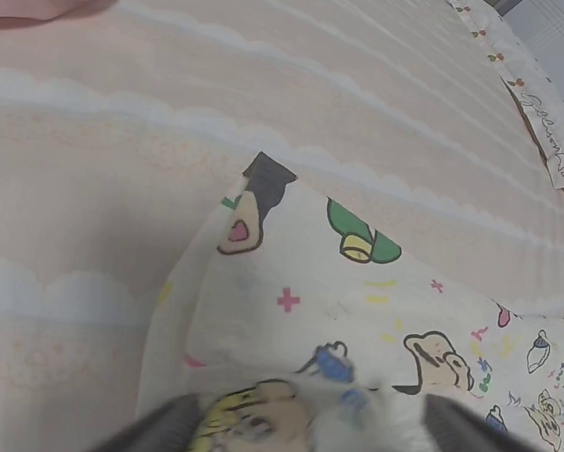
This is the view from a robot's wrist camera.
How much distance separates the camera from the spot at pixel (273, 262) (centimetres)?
10.6 cm.
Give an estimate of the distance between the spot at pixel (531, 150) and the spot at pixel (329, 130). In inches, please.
My estimate is 21.0 in.
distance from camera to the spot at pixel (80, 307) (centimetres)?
That's 8.2 cm.
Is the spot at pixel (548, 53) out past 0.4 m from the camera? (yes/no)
Yes.
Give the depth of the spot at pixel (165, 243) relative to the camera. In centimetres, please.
About 10.3 cm from the camera.
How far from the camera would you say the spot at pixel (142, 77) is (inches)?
5.0 in, roughly.
